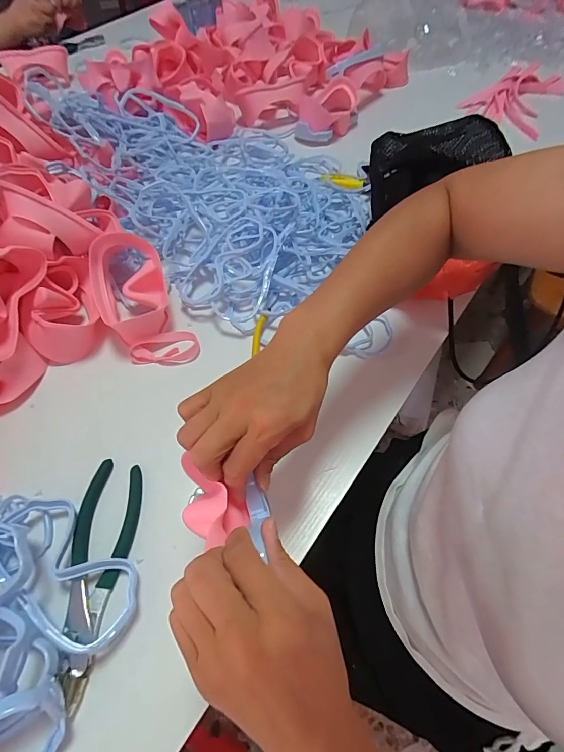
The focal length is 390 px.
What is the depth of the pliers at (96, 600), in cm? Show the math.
Edges: (132, 466), (69, 719)
Physical span across the view ≈ 24.1 cm
Span in the image = √((132 − 69)² + (719 − 466)²) = 261 px
Distance = focal length × physical span / span in the image = 390 × 24.1 / 261 = 36.0 cm
